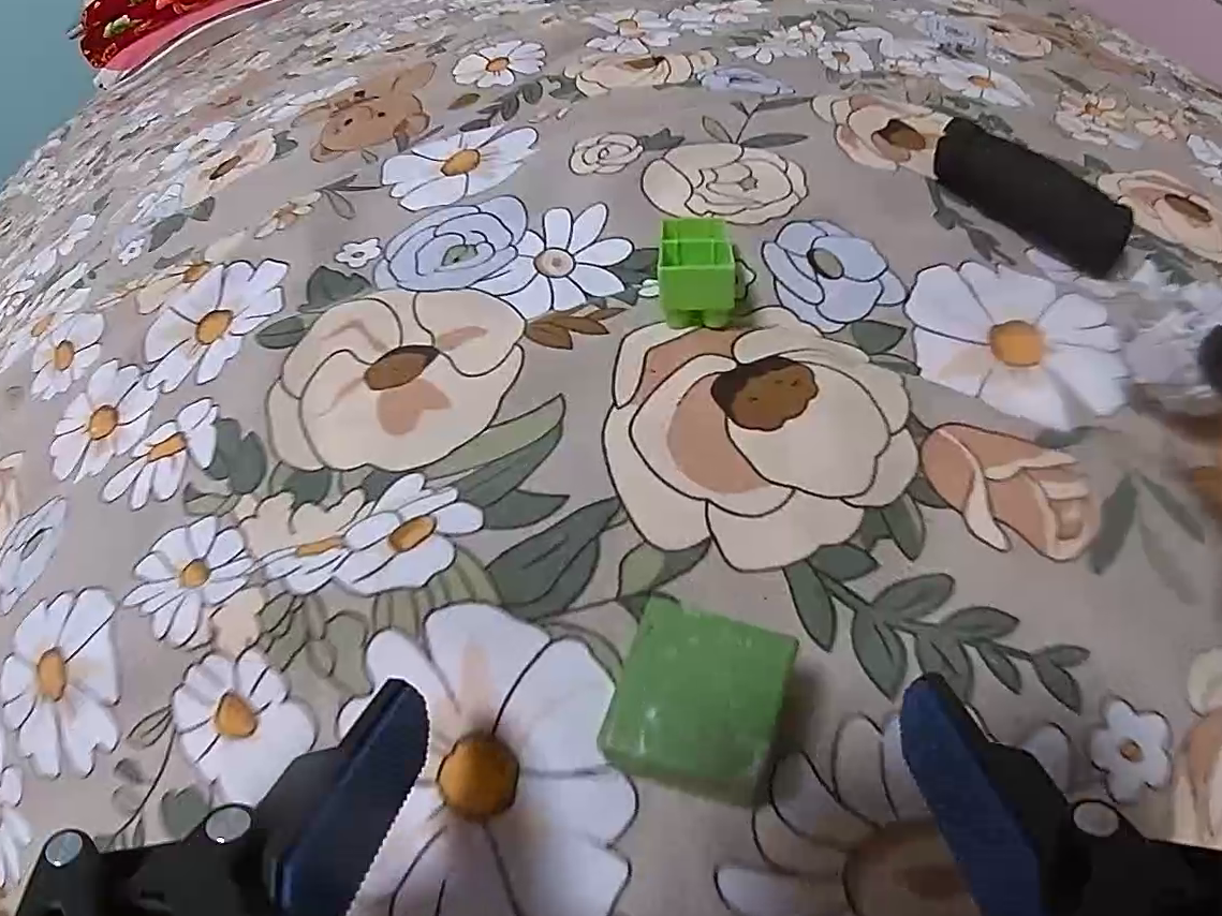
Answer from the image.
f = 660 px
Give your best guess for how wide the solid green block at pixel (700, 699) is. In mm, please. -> 29 millimetres
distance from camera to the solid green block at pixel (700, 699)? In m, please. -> 0.110 metres
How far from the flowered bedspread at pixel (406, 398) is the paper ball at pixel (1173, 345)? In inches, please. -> 9.0 inches
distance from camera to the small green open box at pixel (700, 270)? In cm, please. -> 17.6 centimetres
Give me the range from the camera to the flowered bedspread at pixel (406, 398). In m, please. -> 0.182 metres
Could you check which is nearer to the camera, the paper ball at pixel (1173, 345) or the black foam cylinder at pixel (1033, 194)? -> the paper ball
